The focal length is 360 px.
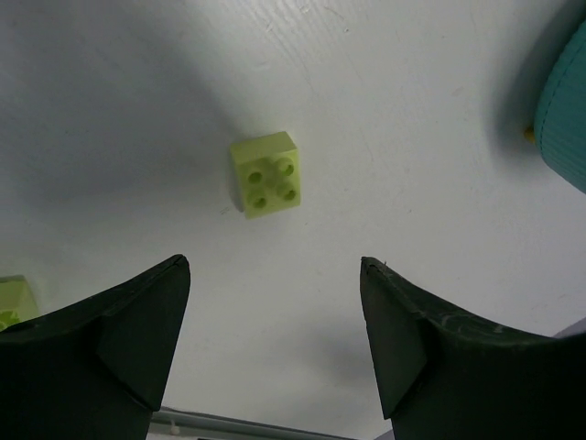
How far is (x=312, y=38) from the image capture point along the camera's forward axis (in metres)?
0.162

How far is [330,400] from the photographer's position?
1.572ft

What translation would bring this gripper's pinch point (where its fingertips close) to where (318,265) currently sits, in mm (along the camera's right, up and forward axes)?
(30, -15, 125)

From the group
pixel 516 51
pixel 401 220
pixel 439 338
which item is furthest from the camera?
pixel 401 220

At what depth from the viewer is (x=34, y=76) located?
139mm

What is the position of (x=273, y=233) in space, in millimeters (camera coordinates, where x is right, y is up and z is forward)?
(-8, -6, 237)

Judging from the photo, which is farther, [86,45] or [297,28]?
[297,28]

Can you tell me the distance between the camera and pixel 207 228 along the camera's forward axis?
0.712 ft

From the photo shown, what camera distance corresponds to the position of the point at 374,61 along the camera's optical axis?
17.9cm

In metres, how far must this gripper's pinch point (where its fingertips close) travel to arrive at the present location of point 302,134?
0.080

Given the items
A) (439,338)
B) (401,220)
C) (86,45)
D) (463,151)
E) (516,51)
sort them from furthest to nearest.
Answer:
(401,220) > (463,151) > (516,51) > (86,45) > (439,338)

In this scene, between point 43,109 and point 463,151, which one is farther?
point 463,151

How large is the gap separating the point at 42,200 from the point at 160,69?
0.088 meters

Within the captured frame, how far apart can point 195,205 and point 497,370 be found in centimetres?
17.5

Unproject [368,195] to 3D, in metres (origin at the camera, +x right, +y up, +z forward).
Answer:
(0.055, 0.019, 0.241)

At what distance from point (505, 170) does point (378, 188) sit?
0.111 m

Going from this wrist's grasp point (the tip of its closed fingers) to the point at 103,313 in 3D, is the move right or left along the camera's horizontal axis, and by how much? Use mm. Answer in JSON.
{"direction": "left", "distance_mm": 38}

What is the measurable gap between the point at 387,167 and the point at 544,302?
16.40 inches

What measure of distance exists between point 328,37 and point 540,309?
52.4 centimetres

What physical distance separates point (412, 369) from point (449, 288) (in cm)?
31.7

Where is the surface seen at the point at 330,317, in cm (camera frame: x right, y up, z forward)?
(4.2, -8.7, 33.3)

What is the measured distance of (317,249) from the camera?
0.262 metres

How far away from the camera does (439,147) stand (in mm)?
232

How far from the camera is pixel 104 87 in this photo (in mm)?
149

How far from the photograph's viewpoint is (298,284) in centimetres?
28.3

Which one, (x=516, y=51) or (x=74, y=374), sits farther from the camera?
(x=516, y=51)

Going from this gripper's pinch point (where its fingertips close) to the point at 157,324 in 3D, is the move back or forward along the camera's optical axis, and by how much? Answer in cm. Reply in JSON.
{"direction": "back", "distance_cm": 3.5}
